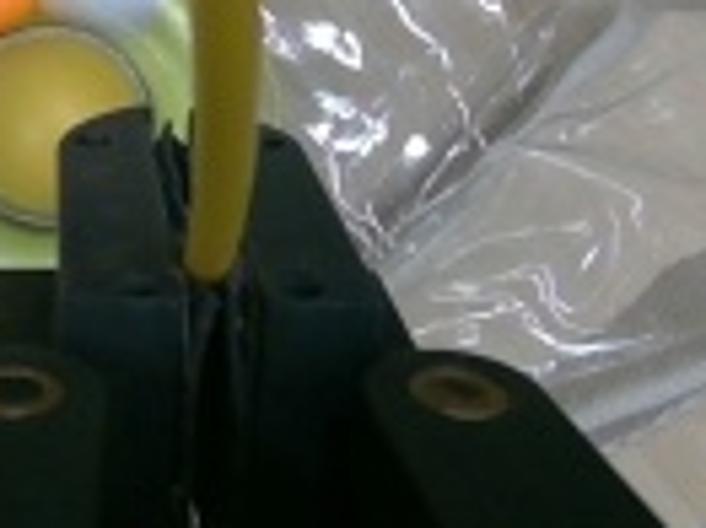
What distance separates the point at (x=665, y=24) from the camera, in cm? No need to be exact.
35 cm

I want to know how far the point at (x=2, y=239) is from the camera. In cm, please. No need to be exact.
17 cm

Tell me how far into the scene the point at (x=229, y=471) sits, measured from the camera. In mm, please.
84 mm

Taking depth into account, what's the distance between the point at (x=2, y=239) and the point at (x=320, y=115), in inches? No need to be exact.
6 in

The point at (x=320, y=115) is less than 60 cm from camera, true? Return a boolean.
true

